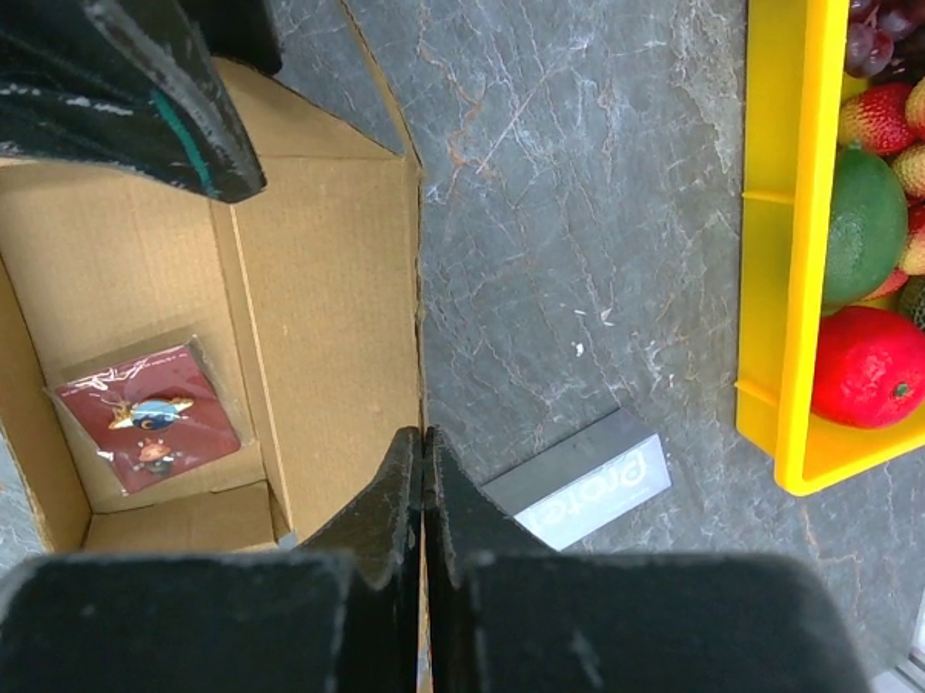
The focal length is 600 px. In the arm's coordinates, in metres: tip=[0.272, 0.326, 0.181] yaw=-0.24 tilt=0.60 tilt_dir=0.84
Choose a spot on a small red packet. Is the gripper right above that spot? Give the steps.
Small red packet: pixel (154, 418)
Going straight down, the gripper lands at: (369, 367)
Gap right in the image ≈ -0.083 m
Gap up in the image ≈ -0.052 m
Image right, in the arm's axes = (cos(yaw), sin(yaw)) = (cos(-0.24), sin(-0.24)) = (0.971, -0.238)
Image up, in the arm's axes = (-sin(yaw), cos(yaw)) = (0.238, 0.971)
Move = gap right × image right + gap up × image up = -0.083 × (0.971, -0.238) + (-0.052) × (0.238, 0.971) = (-0.093, -0.031) m
New position = tip + move = (0.272, 0.326) + (-0.093, -0.031) = (0.179, 0.295) m
Length of the move = √((-0.093)² + (-0.031)²) = 0.098 m
Lined up (within 0.02 m)? 0.098 ≥ 0.02, so no
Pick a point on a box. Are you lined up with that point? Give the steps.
Box: pixel (72, 265)
Going straight down, the gripper lands at: (369, 367)
Gap right in the image ≈ -0.104 m
Gap up in the image ≈ 0.022 m
Image right, in the arm's axes = (cos(yaw), sin(yaw)) = (cos(-0.24), sin(-0.24)) = (0.971, -0.238)
Image up, in the arm's axes = (-sin(yaw), cos(yaw)) = (0.238, 0.971)
Move = gap right × image right + gap up × image up = -0.104 × (0.971, -0.238) + 0.022 × (0.238, 0.971) = (-0.096, 0.046) m
New position = tip + move = (0.272, 0.326) + (-0.096, 0.046) = (0.176, 0.372) m
Length of the move = √((-0.096)² + 0.046²) = 0.106 m
Lined up (within 0.02 m)? 0.106 ≥ 0.02, so no
